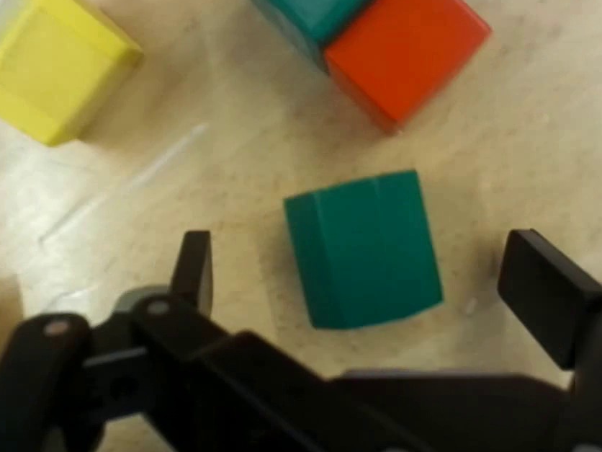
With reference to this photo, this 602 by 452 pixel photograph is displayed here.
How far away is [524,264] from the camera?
15.3cm

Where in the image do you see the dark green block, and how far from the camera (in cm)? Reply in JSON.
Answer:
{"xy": [367, 249], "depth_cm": 15.2}

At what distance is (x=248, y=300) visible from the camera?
189mm

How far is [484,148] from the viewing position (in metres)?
0.178

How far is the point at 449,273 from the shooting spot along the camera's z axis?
17.9 cm

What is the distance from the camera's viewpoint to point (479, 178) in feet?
0.584

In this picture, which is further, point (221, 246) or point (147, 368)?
point (221, 246)

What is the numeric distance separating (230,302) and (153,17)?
111mm

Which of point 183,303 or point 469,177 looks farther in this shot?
point 469,177

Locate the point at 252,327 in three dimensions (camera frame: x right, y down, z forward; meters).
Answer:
(-0.018, 0.036, 0.188)

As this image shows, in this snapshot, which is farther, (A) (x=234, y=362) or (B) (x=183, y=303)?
(B) (x=183, y=303)

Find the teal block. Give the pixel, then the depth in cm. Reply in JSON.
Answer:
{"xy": [317, 1], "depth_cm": 12.7}

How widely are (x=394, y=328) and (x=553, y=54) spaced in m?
0.103

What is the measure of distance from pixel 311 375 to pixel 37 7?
136 mm

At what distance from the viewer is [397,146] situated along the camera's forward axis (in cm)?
18.2

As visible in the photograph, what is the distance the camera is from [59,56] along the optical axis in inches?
6.25

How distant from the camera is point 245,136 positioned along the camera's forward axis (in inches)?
7.51

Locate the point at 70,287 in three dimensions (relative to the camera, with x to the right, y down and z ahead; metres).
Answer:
(-0.090, 0.024, 0.200)

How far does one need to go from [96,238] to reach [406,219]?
0.118 meters
